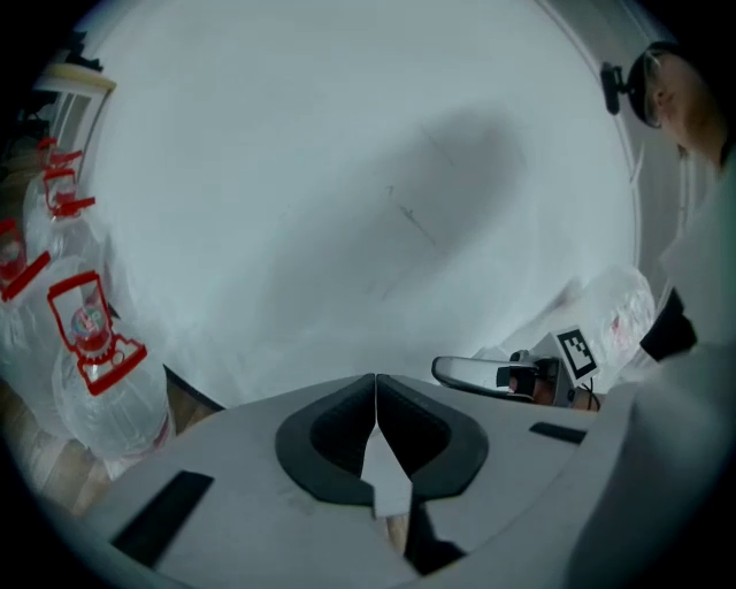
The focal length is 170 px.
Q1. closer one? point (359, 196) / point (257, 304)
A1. point (359, 196)

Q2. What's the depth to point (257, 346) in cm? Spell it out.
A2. thirty-six centimetres

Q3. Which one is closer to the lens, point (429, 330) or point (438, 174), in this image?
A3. point (438, 174)

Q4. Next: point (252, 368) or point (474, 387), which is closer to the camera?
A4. point (474, 387)

